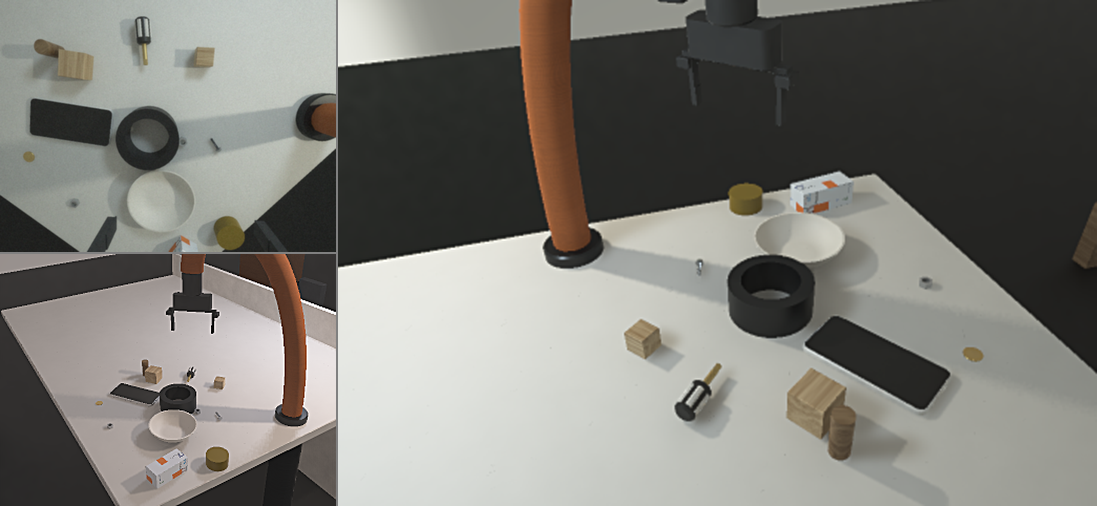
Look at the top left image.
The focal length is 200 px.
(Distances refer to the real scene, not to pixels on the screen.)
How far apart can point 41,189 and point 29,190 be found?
0.025m

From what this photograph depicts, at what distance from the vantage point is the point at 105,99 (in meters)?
0.387

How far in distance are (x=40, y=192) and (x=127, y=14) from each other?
0.391 meters

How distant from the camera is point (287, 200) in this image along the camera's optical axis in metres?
1.169

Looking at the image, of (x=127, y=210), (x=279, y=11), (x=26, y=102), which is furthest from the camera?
(x=127, y=210)

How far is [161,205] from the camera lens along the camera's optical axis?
0.427m

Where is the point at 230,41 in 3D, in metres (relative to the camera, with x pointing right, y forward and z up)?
(0.113, 0.368, 0.152)

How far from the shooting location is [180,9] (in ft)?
1.171

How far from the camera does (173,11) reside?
1.173 ft

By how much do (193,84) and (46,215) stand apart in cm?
40.9

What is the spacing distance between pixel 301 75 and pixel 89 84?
0.393 m

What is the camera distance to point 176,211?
1.384ft

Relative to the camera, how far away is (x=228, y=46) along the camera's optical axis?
0.369m

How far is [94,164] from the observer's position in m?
0.413

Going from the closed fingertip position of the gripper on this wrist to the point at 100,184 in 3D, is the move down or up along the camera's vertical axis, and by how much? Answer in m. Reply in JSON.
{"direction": "down", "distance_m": 0.047}

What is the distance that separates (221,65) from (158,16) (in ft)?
0.464

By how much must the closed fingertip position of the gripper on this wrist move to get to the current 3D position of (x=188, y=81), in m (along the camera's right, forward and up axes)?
(0.026, 0.230, 0.156)

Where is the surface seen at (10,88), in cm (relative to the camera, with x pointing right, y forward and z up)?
(-29.4, 38.3, 6.9)

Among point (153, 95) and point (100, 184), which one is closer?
point (153, 95)

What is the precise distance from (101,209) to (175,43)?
1.193 ft

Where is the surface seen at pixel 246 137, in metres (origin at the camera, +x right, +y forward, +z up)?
(0.154, 0.403, -0.022)

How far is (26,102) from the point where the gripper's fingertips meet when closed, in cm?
38.5

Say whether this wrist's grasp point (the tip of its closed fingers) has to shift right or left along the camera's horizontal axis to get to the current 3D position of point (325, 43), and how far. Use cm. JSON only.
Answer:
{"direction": "right", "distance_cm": 27.1}

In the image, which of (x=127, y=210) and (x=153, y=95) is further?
(x=127, y=210)

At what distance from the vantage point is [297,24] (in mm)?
362

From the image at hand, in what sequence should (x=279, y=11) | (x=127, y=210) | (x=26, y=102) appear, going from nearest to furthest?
(x=279, y=11) < (x=26, y=102) < (x=127, y=210)
